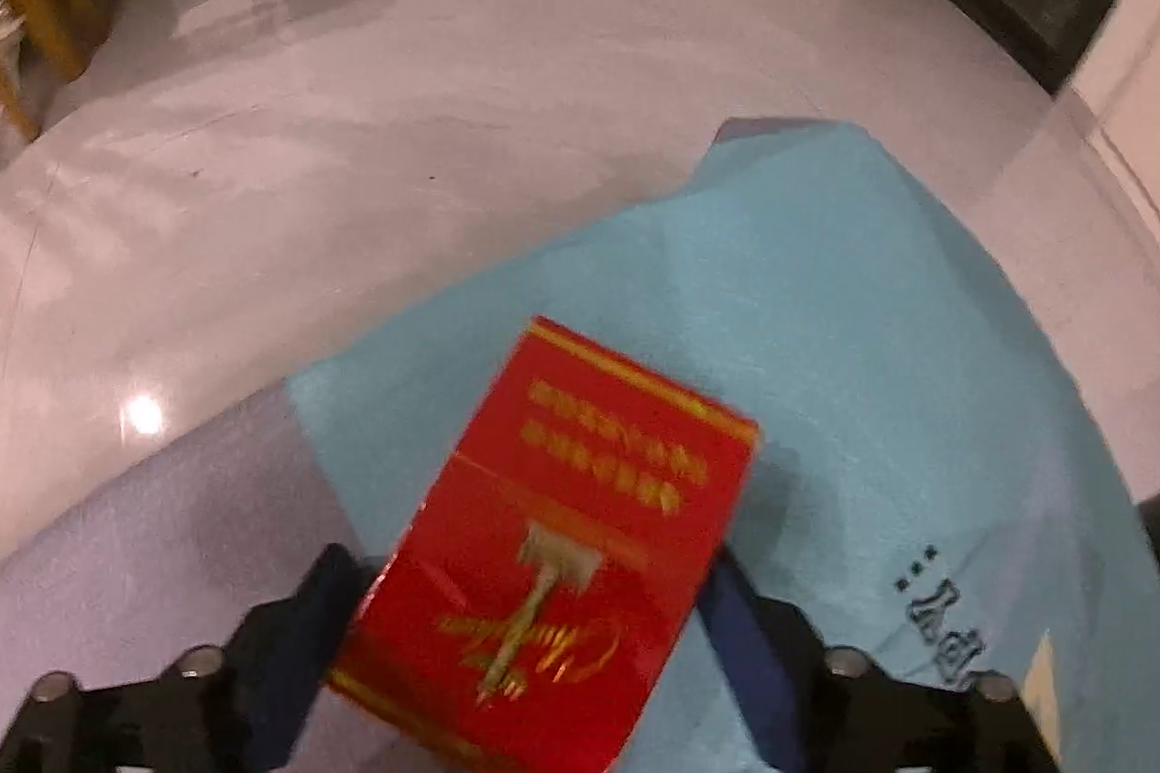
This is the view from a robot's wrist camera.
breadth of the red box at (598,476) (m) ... 0.05
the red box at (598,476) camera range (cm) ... 10
